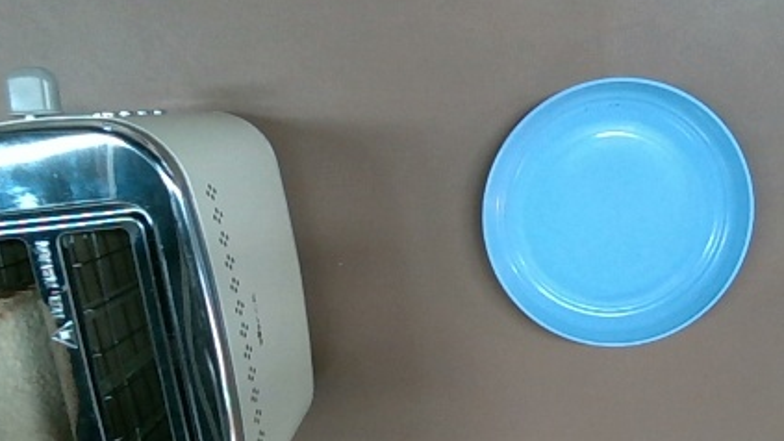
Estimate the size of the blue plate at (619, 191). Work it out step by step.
Real size ≈ 20.1 cm
Edge pixels: (482, 212), (753, 212)
Size in pixels = 753 - 482 = 271 px
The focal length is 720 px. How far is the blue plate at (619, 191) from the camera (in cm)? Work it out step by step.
Depth = focal length · real size / size in pixels = 720 · 20.1 / 271 = 53.4 cm
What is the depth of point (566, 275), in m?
0.547
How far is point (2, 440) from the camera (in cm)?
35.1
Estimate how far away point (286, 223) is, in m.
0.512
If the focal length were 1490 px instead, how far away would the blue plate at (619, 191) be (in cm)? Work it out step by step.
Depth = focal length · real size / size in pixels = 1490 · 20.1 / 271 = 110.5 cm
